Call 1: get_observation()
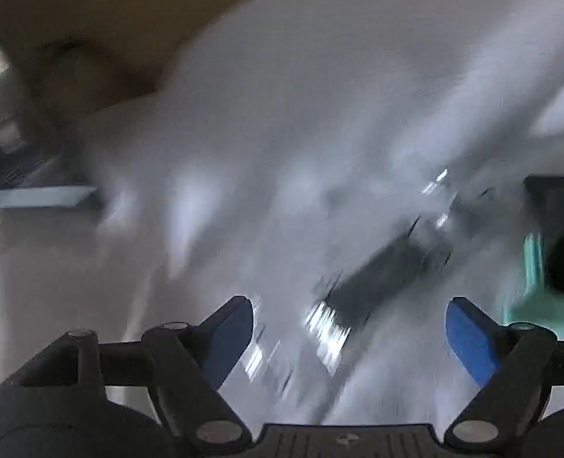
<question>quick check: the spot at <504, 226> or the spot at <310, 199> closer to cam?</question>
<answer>The spot at <504, 226> is nearer.</answer>
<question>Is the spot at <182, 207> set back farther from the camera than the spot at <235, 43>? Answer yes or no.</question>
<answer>yes</answer>
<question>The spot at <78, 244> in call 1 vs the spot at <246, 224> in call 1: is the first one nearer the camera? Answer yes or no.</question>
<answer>no</answer>
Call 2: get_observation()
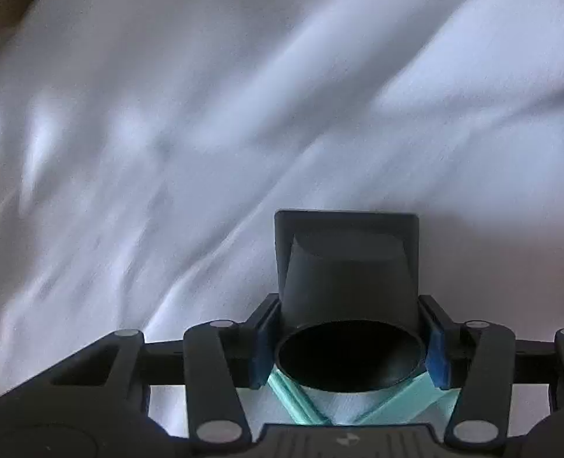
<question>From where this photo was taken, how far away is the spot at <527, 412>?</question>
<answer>That's 120 mm.</answer>
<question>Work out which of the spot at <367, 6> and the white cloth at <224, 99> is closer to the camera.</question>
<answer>the spot at <367, 6></answer>
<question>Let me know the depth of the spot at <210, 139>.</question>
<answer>Depth: 200 mm.</answer>
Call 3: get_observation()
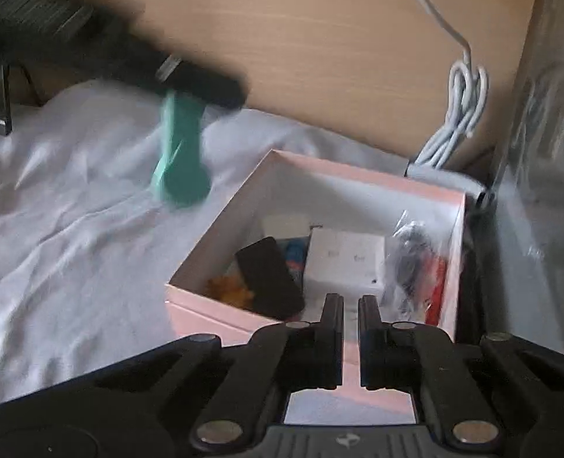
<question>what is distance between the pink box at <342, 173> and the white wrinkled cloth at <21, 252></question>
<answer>Best guess: 335 mm.</answer>
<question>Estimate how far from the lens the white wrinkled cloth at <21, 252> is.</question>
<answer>The white wrinkled cloth at <21, 252> sits about 391 mm away.</answer>
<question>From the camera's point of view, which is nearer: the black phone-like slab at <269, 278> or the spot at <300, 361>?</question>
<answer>The spot at <300, 361>, I think.</answer>
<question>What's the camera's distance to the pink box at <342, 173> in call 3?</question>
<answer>404 mm or so.</answer>
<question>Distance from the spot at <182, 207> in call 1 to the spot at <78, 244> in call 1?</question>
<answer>It's about 93 mm.</answer>
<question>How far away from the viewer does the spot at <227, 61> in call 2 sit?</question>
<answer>Somewhere near 174 mm.</answer>
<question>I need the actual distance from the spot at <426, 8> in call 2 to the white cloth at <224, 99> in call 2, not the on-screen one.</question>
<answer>roughly 93 mm</answer>
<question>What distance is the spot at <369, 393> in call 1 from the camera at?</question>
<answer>Estimated at 177 mm.</answer>
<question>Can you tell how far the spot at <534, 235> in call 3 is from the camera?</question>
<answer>259 mm from the camera.</answer>
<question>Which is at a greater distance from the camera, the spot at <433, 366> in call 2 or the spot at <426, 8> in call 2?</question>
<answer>That's the spot at <426, 8> in call 2.</answer>
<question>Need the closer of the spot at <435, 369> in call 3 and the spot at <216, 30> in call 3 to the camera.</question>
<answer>Should be the spot at <435, 369> in call 3.</answer>
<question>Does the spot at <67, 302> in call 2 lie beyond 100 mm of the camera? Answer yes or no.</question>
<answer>yes</answer>
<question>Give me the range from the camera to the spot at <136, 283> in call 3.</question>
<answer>Estimated at 374 mm.</answer>
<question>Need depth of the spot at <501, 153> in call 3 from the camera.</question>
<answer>Estimated at 349 mm.</answer>
